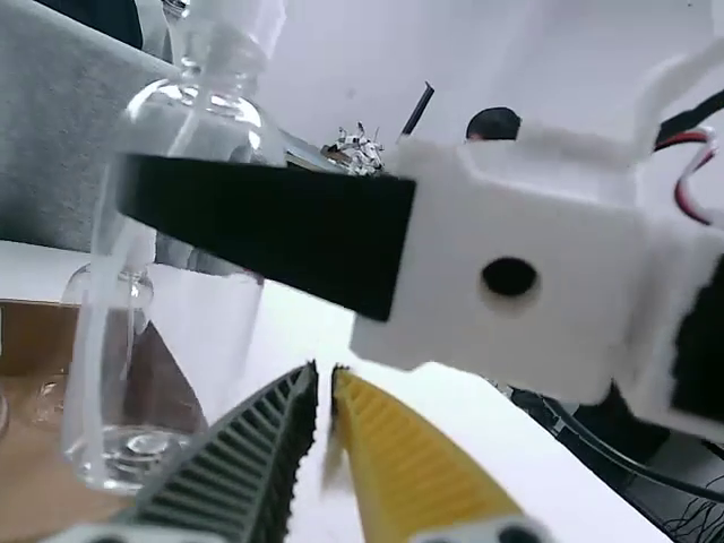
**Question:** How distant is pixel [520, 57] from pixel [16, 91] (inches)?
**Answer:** Approximately 88.8 inches.

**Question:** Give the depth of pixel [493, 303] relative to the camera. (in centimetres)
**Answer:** About 9.0 centimetres from the camera.

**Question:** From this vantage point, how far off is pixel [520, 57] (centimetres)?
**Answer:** About 224.9 centimetres from the camera.

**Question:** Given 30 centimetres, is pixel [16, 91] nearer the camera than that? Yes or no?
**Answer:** no

